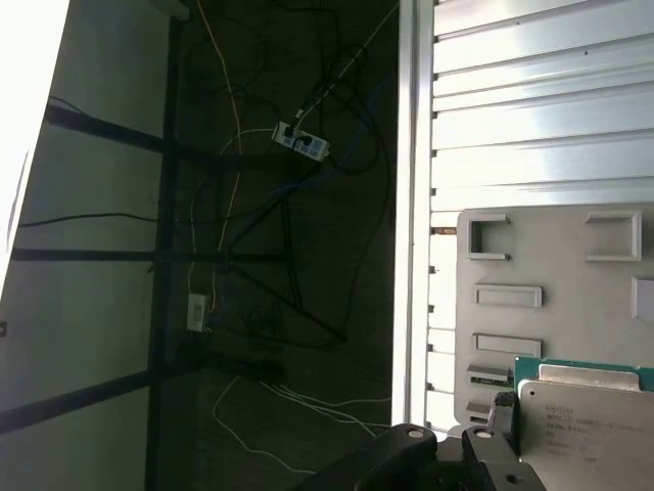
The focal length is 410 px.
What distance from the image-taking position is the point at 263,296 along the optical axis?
4.230ft

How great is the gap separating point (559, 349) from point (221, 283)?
3.848ft

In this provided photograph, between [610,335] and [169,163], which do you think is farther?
[169,163]

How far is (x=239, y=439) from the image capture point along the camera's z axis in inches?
51.73

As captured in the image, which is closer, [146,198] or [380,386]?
[380,386]

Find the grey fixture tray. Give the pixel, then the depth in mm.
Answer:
(542, 268), 308 mm

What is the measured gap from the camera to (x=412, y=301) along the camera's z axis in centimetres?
34.1

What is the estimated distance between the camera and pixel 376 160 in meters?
1.148

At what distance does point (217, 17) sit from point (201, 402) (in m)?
1.330

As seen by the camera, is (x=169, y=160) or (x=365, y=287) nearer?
(x=365, y=287)

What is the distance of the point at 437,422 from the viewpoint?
0.334 meters

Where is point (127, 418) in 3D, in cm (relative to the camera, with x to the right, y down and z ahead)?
(-70.8, 59.3, 143.7)

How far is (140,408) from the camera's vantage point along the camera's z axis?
147.9 cm

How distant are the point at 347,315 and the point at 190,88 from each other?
967 millimetres

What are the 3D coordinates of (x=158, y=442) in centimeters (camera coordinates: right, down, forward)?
(-59.3, 67.5, 143.5)

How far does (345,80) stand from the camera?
118.9 centimetres

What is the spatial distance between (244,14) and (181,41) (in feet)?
0.872

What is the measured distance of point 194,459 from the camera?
1396mm
